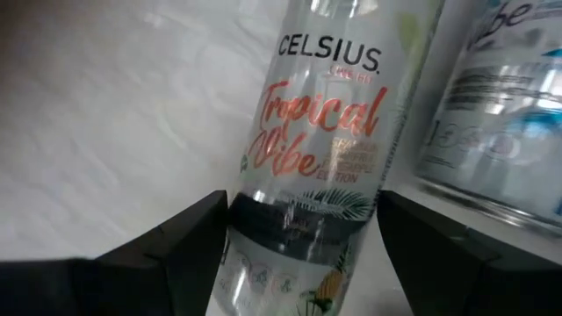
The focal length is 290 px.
Between point <124, 37> and point <292, 243>, which is at greater depth?
=> Point <124, 37>.
point <507, 204> or point <41, 50> nearer to camera
=> Point <507, 204>.
I want the one farther from the camera, point <39, 146> or point <218, 194>.
=> Point <39, 146>.
I need the actual distance from point <41, 50> to point <39, 146>, not the on-screen one.
=> 5.6 cm.
i need the depth for point <132, 127>
=> 16.3 cm.
